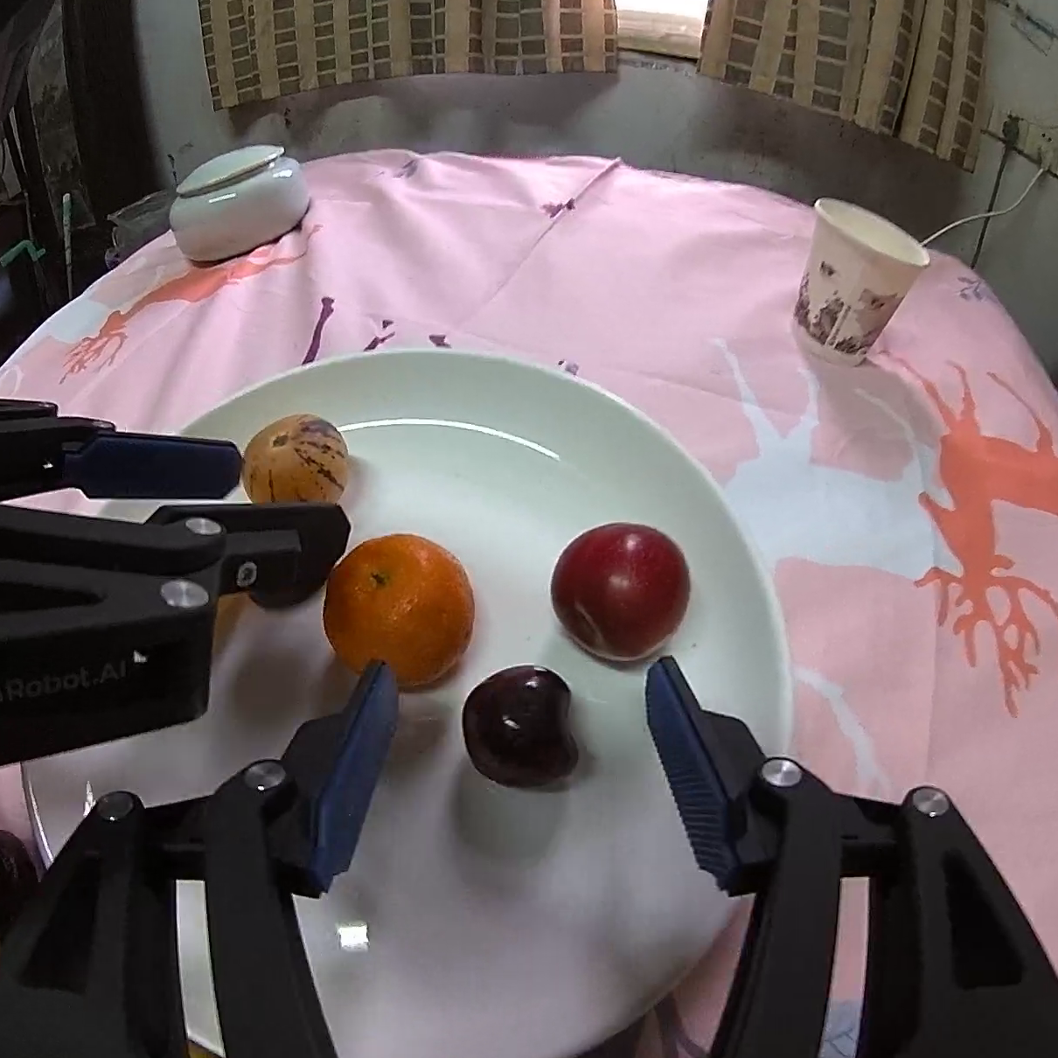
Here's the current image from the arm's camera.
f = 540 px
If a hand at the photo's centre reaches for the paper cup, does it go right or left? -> Right
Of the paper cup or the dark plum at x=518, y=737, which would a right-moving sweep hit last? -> The paper cup
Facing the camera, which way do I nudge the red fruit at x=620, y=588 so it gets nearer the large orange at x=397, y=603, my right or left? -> Right
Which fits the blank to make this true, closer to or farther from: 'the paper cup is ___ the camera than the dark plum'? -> Farther from
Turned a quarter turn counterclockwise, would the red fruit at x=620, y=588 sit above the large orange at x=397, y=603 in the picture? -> Yes
